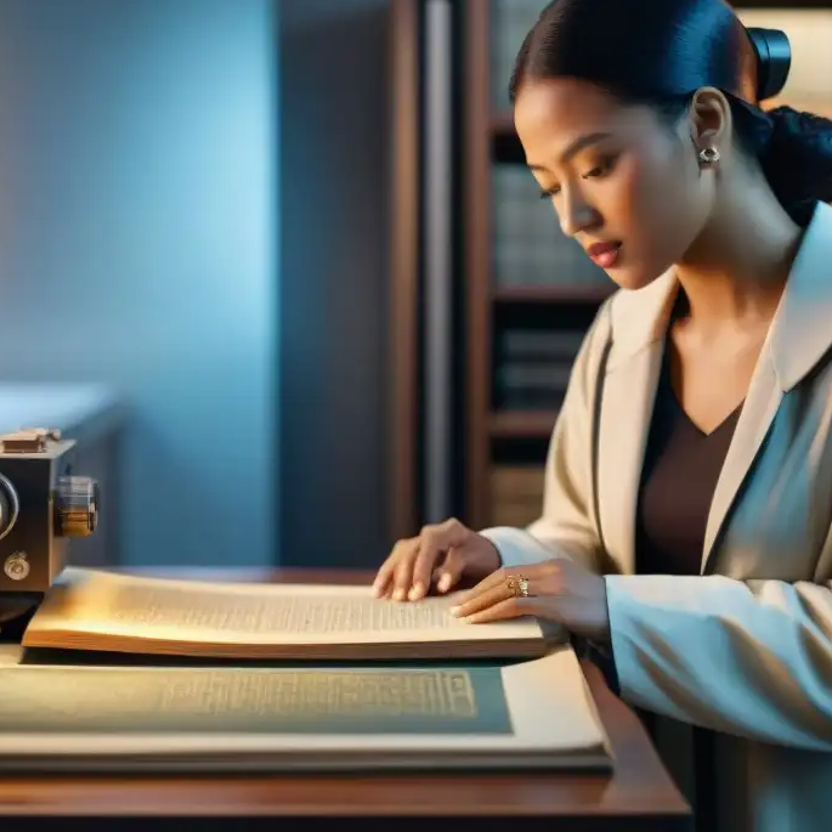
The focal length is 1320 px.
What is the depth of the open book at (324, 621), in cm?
94.0
